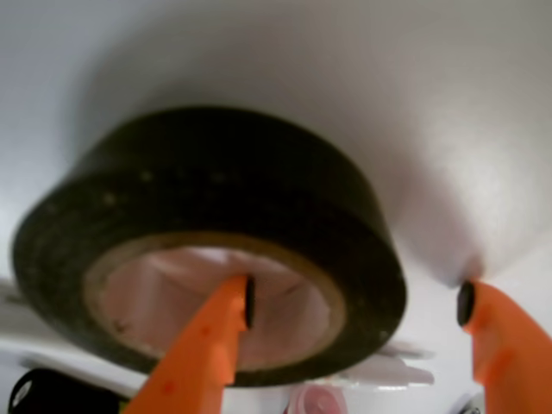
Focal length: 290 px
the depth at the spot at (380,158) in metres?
0.046

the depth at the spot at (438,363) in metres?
0.099

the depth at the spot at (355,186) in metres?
0.043

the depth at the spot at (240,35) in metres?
0.035

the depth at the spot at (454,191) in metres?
0.050

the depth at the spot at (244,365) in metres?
0.064

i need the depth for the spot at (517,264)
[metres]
0.063

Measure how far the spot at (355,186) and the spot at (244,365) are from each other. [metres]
0.047

